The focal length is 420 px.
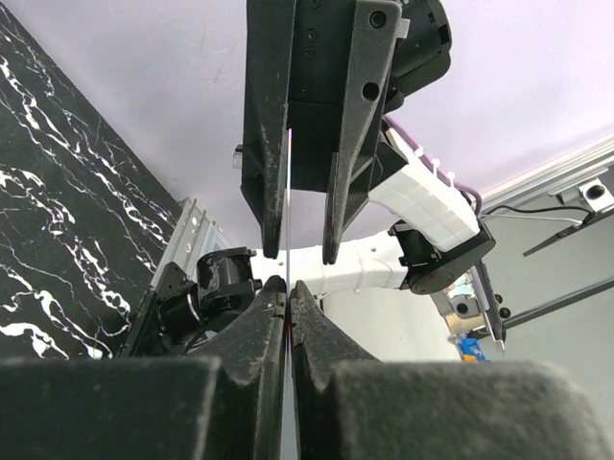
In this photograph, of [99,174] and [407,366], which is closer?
[407,366]

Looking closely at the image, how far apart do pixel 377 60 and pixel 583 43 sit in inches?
24.90

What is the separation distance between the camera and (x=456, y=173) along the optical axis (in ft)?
2.50

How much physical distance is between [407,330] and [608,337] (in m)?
1.20

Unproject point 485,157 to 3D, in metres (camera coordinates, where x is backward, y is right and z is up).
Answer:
(-0.746, 0.317, 0.129)

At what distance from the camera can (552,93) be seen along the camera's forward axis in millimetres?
684

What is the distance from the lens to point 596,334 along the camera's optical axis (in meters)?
2.60

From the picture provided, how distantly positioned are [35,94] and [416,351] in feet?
8.93

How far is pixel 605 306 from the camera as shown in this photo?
105.39 inches

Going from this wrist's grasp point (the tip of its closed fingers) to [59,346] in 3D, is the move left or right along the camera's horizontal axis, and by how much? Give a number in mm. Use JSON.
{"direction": "left", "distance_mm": 237}

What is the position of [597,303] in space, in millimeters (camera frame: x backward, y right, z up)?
(-2703, 1868, -473)

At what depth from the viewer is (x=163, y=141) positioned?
0.71 meters

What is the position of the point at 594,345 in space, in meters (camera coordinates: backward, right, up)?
(-2.567, 1.759, -0.709)

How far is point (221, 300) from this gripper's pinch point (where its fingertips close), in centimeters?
35.5

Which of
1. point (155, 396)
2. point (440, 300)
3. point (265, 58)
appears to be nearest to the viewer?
point (155, 396)

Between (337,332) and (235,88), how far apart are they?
632 millimetres

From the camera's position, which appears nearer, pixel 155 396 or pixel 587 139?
pixel 155 396

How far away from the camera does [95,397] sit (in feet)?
0.10

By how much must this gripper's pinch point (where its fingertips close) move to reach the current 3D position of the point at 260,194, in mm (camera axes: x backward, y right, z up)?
(-68, -17, 38)

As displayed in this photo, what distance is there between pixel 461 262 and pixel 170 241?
1.426 ft

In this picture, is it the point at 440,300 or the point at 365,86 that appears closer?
the point at 365,86

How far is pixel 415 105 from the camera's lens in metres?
0.69

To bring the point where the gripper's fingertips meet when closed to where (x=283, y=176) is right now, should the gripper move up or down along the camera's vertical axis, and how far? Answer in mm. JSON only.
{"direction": "up", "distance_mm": 42}

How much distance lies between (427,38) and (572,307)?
3.03 metres

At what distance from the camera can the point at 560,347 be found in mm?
2624

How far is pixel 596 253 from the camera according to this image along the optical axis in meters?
2.88

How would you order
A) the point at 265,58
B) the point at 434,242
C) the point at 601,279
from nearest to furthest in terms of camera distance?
the point at 265,58 → the point at 434,242 → the point at 601,279
